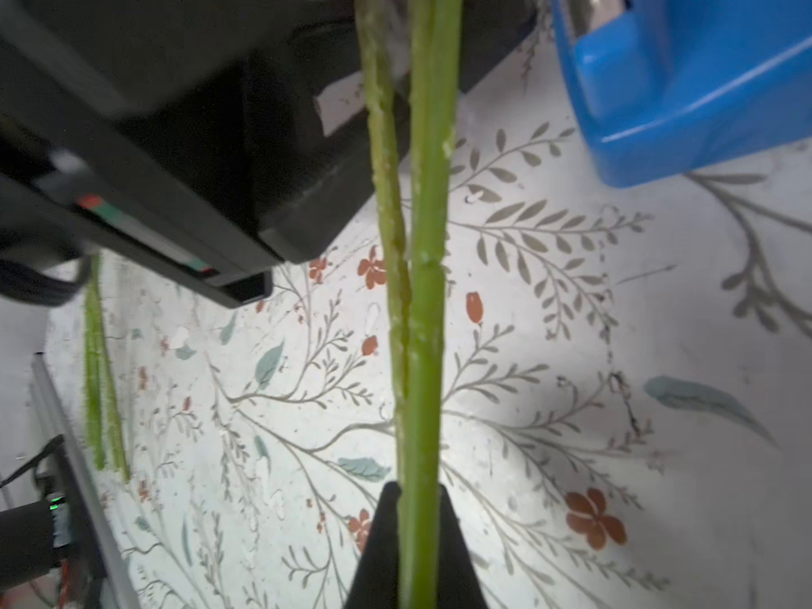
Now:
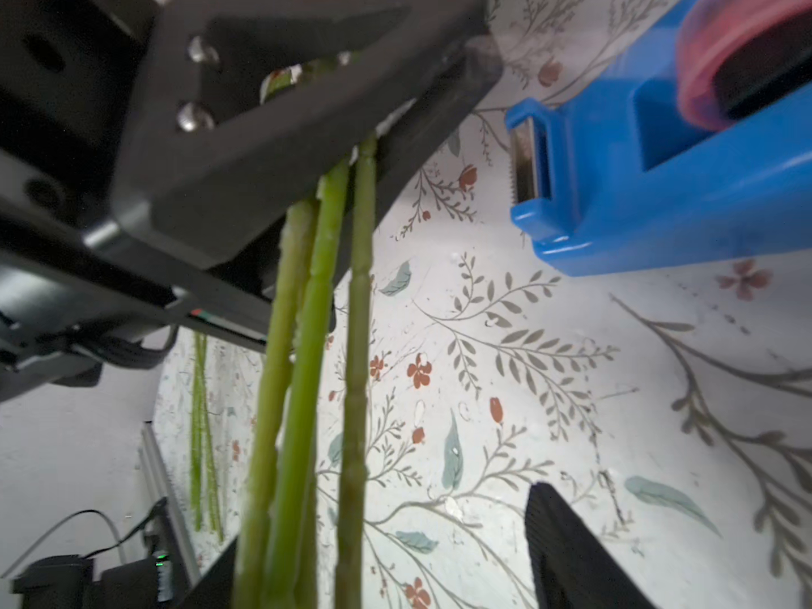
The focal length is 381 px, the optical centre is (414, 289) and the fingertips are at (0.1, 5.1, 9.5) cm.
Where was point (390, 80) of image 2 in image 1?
out of view
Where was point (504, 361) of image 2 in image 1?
[488, 246]
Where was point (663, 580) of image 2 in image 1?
[689, 501]
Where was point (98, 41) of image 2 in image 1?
out of view
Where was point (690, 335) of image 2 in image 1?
[759, 188]
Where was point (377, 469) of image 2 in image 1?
[316, 389]
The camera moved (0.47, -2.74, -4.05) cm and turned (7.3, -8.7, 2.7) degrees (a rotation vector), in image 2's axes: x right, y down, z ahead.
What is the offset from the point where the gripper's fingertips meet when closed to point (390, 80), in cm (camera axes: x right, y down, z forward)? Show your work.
Same point in image 1: out of view, so can't triangulate
Depth by eye: about 7.7 cm
Right of the camera: about -0.5 cm
Down from the camera: about -3.9 cm
From the fingertips = (right, down, depth) - fingertips = (-0.5, -3.9, 7.7) - (0.1, 5.1, 9.5) = (-0.6, -9.0, -1.8) cm
Between the fingers? no
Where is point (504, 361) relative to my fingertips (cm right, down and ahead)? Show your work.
Same point in image 1: (488, 246)
Lens distortion: small, but non-square pixels can throw off triangulation
Depth by eye: about 16.0 cm
Right of the camera: about 3.7 cm
Down from the camera: about 2.8 cm
From the fingertips = (right, down, depth) - fingertips = (3.7, 2.8, 16.0) - (0.1, 5.1, 9.5) = (3.6, -2.3, 6.5) cm
Between the fingers? no
